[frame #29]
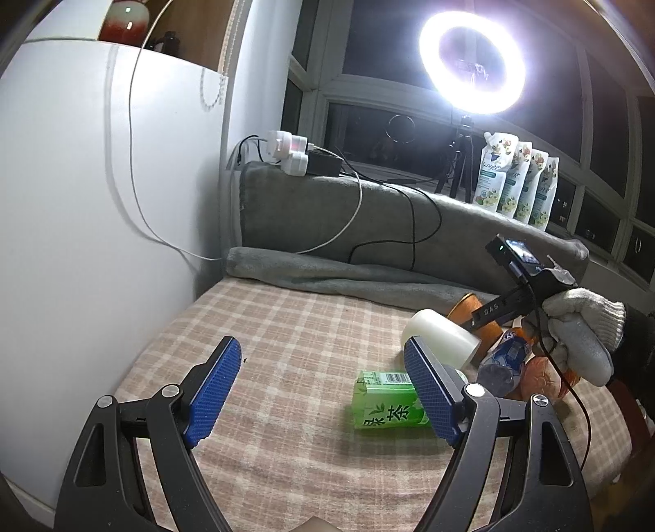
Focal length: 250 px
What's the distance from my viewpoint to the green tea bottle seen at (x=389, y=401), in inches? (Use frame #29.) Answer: The camera is 8 in from the green tea bottle seen at (x=389, y=401).
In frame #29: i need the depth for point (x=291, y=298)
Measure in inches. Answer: I'd say 17 in.
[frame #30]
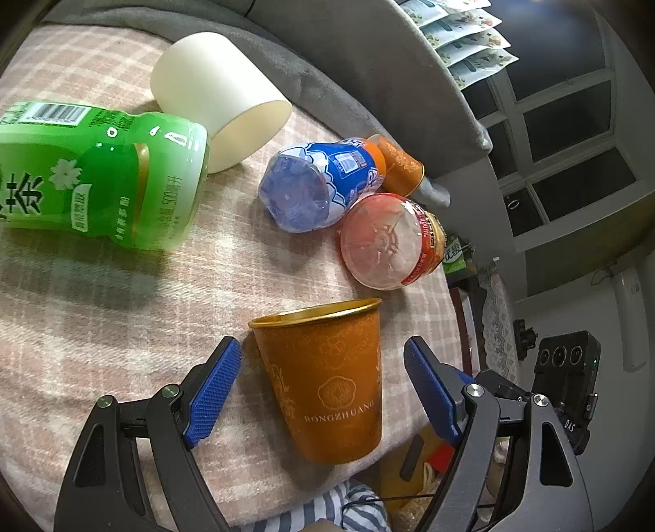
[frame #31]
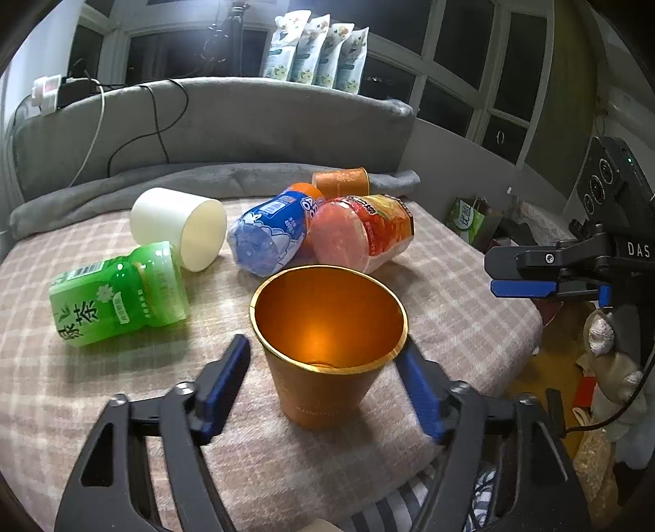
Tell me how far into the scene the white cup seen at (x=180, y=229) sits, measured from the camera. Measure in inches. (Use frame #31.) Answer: Maybe 7 in.
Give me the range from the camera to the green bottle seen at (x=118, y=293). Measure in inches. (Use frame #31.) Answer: 5 in from the camera.
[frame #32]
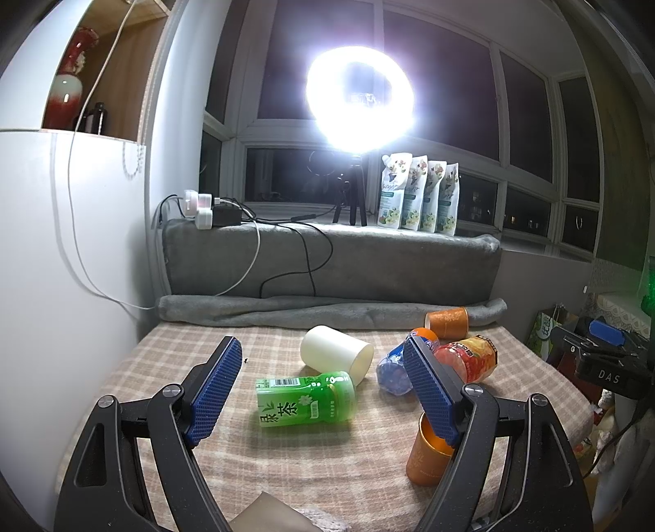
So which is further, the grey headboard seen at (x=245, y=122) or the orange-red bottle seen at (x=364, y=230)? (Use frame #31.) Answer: Farther: the grey headboard
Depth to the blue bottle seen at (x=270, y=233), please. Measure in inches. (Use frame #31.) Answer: Somewhere near 8 in.
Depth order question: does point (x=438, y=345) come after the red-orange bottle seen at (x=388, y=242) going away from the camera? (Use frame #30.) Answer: Yes
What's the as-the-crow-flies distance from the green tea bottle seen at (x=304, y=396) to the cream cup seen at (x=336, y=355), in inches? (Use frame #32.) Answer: Roughly 4 in in a straight line.
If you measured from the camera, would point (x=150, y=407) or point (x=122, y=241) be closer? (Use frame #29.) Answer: point (x=150, y=407)
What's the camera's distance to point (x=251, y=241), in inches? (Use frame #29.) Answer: That's 19 in.
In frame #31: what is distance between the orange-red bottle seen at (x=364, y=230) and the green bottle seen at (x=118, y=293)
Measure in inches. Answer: Straight line: 8 in.
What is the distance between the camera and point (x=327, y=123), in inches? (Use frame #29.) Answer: I'd say 42 in.
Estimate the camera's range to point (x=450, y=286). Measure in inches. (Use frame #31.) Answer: 12 in, roughly.
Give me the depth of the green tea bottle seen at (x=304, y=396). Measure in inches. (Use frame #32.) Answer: It's 10 in away.
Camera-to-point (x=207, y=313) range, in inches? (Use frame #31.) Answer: Point (x=207, y=313) sits about 8 in away.
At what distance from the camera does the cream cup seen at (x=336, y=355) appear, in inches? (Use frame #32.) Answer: It's about 13 in away.
